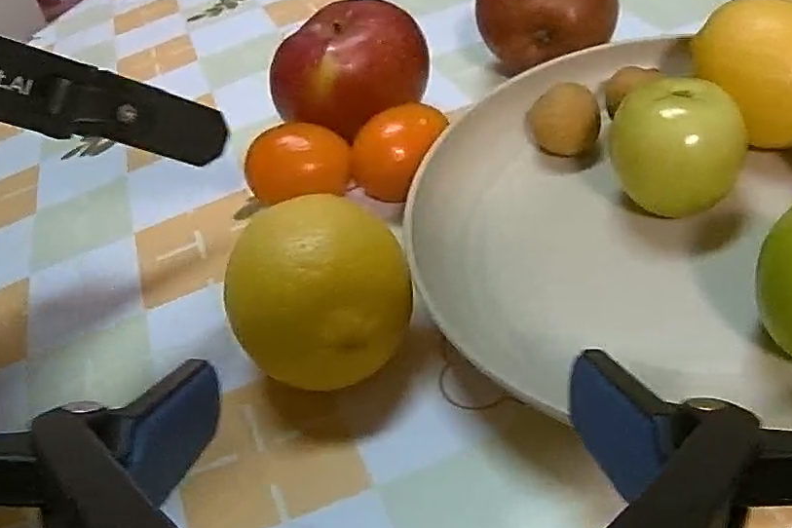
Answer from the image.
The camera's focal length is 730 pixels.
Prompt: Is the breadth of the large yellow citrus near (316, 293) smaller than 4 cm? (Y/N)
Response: N.

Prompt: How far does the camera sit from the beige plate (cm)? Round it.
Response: Approx. 24 cm.

